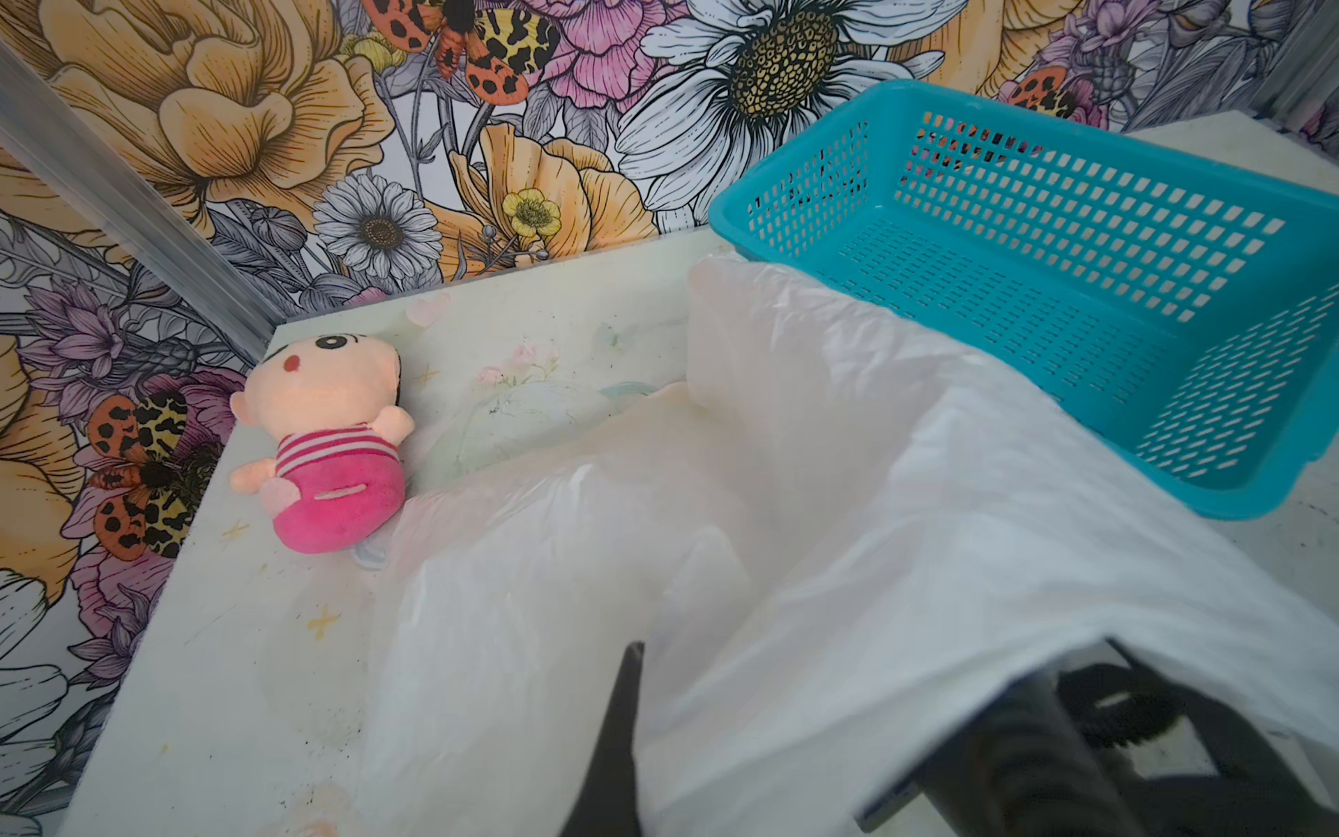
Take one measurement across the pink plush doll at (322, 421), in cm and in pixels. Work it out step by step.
Actual size: about 16.2 cm
Opposite edges: (321, 552), (323, 336)
Apparent size = sqrt((323 - 321)^2 + (552 - 336)^2) = 216 px
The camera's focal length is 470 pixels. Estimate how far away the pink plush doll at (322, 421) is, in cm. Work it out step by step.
Depth = focal length * actual size / apparent size = 470 * 16.2 / 216 = 35.2 cm
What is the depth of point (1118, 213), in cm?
37.5
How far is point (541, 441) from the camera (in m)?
0.410
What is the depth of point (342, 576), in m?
0.364
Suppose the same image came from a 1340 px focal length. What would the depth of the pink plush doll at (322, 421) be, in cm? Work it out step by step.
Depth = focal length * actual size / apparent size = 1340 * 16.2 / 216 = 100.5 cm
